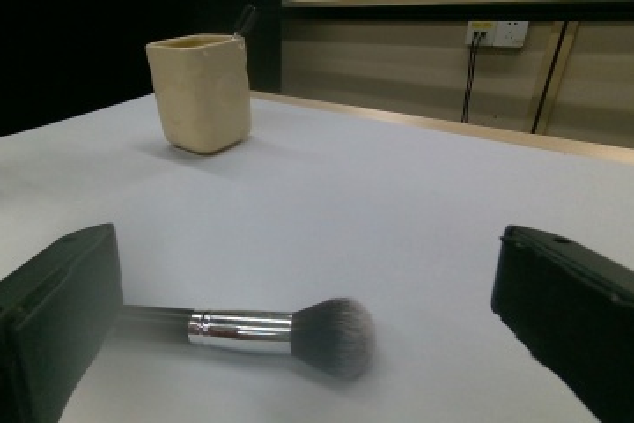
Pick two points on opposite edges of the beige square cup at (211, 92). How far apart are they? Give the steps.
Physical size: about 9.7 cm
Edge pixels: (157, 100), (247, 87)
Size in the image = sqrt((247 - 157)^2 + (100 - 87)^2) = 91 px
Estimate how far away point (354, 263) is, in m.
0.242
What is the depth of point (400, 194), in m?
0.310
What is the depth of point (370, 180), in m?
0.336
